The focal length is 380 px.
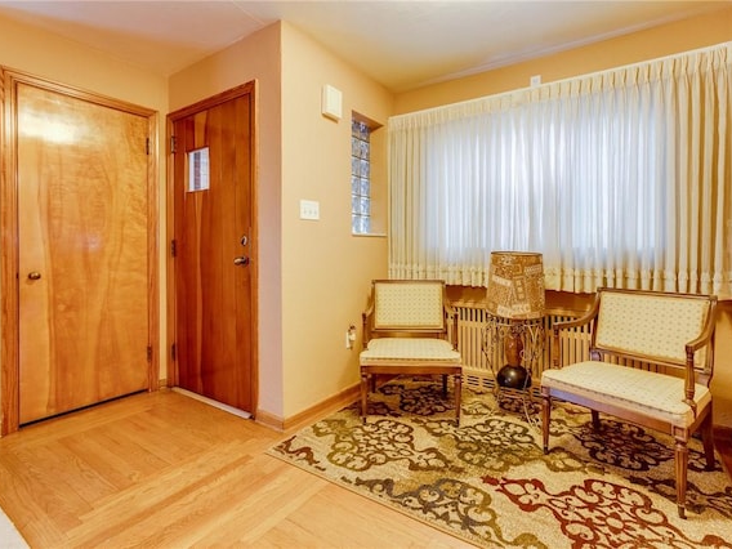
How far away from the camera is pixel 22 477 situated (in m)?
1.88

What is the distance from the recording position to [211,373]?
2.81 meters

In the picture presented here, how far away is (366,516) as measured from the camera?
1562 mm

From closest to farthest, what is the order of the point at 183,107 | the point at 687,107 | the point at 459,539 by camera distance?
the point at 459,539 < the point at 687,107 < the point at 183,107

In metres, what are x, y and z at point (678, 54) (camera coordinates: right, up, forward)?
(1.80, 1.27, 2.15)

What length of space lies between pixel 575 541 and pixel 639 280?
1.61 meters

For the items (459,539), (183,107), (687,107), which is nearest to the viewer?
(459,539)

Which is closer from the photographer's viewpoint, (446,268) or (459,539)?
(459,539)

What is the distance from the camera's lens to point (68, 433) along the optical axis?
7.64ft

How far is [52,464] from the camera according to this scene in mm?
1989

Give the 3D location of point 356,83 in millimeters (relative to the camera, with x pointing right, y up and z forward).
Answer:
(-69, 1456, 2913)

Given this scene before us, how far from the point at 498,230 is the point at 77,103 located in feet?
9.80

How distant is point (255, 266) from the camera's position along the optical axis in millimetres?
2467

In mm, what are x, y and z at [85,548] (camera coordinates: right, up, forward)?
(-1015, -994, 1423)

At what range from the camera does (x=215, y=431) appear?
235 cm

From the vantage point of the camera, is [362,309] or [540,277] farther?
[362,309]

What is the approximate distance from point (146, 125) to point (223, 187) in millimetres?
894

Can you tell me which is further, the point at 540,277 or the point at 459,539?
the point at 540,277

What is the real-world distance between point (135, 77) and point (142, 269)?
1411 millimetres

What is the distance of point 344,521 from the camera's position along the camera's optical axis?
153cm

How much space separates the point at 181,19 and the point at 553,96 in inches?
94.0

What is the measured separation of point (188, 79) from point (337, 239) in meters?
1.63

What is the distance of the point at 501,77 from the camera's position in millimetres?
2853
